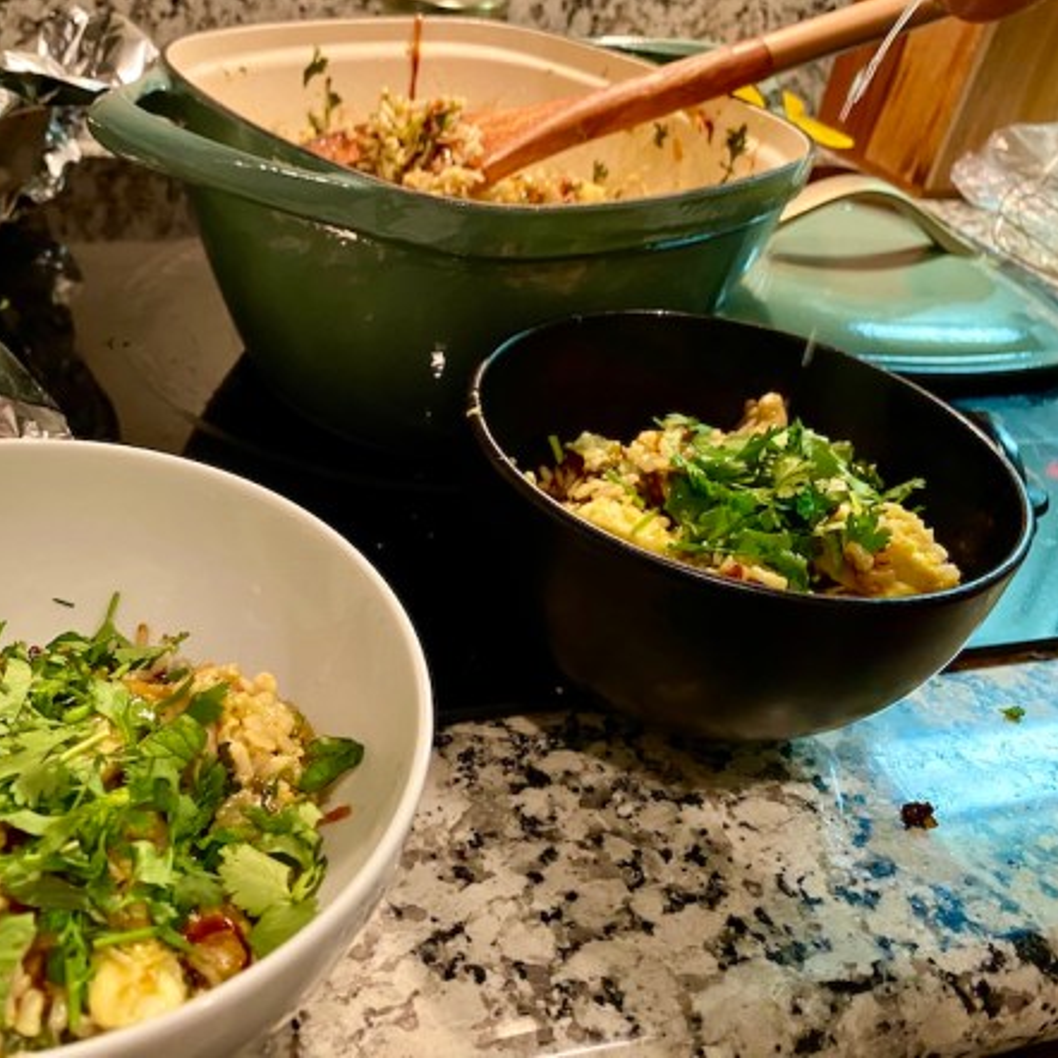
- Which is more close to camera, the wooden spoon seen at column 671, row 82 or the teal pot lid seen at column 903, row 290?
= wooden spoon
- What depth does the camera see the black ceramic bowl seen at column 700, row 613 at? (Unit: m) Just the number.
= 0.449
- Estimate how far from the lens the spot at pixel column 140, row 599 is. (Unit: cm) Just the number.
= 49.5
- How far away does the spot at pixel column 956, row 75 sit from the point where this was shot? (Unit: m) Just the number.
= 0.874
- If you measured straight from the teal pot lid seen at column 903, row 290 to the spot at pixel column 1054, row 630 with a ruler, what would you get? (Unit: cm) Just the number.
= 21.3
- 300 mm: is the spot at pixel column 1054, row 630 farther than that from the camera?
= yep
